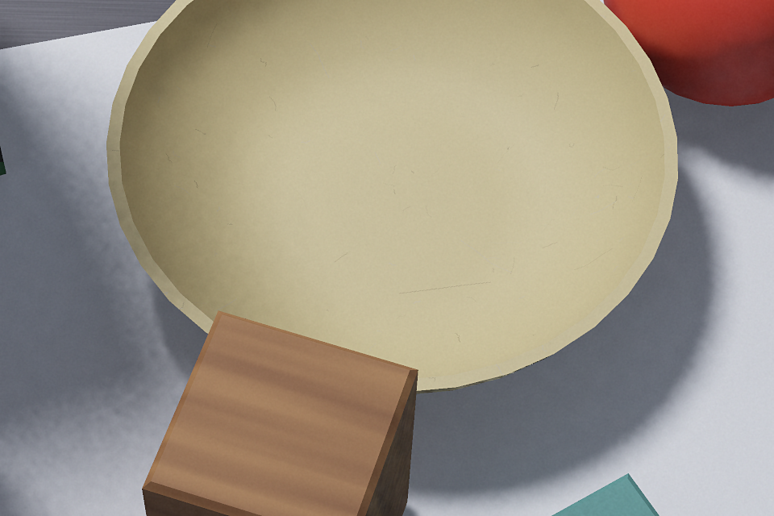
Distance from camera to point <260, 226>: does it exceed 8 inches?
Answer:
yes
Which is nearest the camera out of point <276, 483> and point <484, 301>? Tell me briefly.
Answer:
Point <276, 483> is closest.
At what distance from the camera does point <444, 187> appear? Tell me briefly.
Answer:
About 19.7 inches.
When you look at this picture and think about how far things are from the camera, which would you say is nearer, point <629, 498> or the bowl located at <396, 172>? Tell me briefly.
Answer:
Point <629, 498> is the nearer one.
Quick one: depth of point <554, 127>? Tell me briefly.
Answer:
Looks like 19.9 inches.
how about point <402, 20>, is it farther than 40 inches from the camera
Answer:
no
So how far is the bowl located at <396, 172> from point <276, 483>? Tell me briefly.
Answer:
About 5.0 inches, straight-line.
